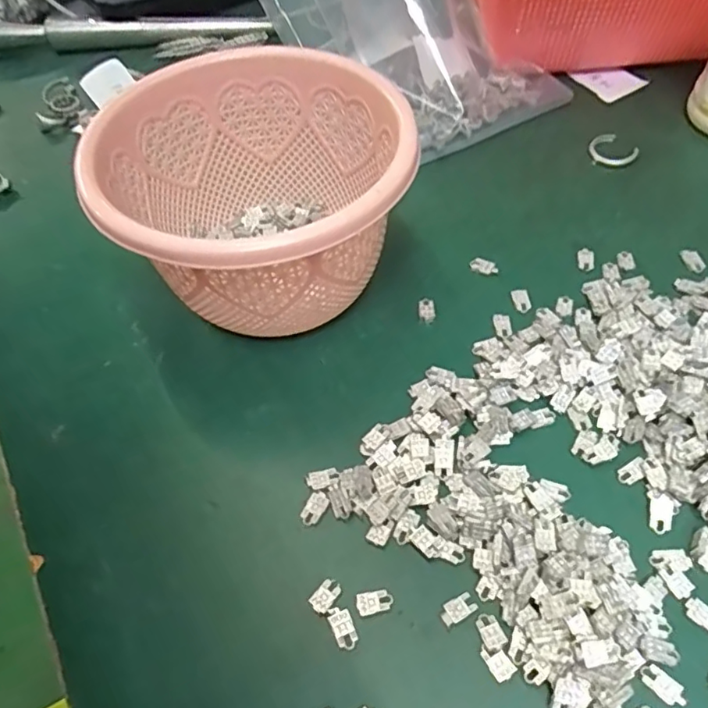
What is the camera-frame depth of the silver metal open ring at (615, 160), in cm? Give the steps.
Opposite edges: (587, 151), (639, 151)
True size across the view ≈ 3.5 cm
Apparent size = 639 - 587 = 52 px
Focal length ≈ 560 px
Distance = focal length × true size / apparent size = 560 × 3.5 / 52 = 37.7 cm
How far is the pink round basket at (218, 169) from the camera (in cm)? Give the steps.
Opposite edges: (72, 169), (418, 169)
True size across the view ≈ 17.6 cm
Apparent size = 418 - 72 = 346 px
Distance = focal length × true size / apparent size = 560 × 17.6 / 346 = 28.5 cm
